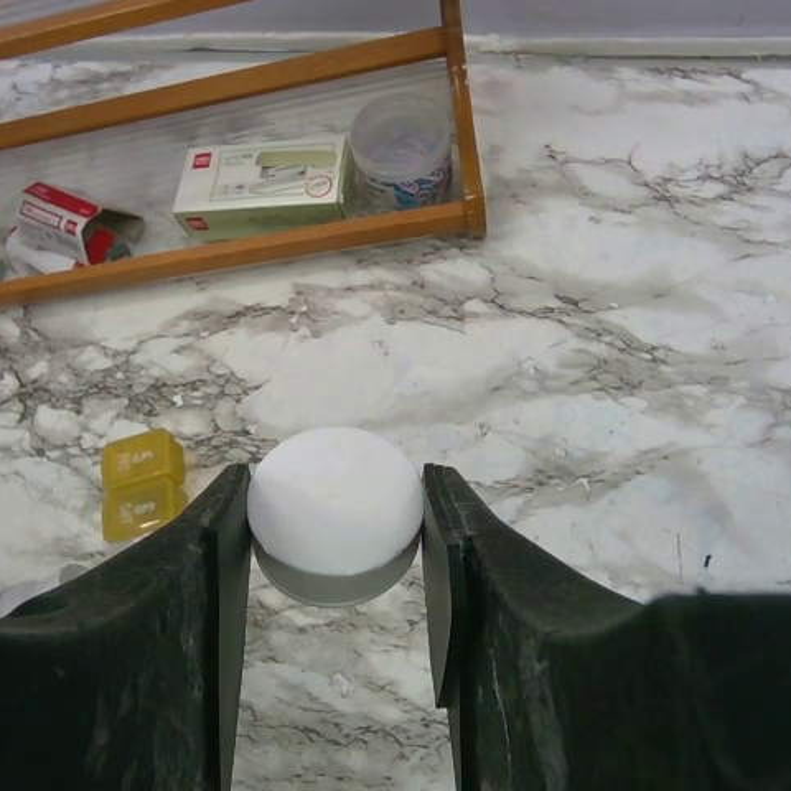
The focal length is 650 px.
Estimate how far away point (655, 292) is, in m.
0.360
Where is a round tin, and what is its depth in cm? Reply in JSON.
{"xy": [401, 150], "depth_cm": 37.8}
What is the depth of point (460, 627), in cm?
8.5
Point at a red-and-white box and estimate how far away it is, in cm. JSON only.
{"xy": [73, 223], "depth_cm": 42.0}
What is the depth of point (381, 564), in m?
0.129
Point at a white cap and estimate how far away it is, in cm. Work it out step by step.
Location: (336, 496)
Edges: (335, 427), (335, 603)
Size in pixels = 603 - 427 = 176 px
Physical size ≈ 4.0 cm
Distance from the camera = focal length × physical size / size in pixels = 650 × 4.0 / 176 = 14.8 cm
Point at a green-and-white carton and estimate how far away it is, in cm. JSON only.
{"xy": [261, 182], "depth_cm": 40.7}
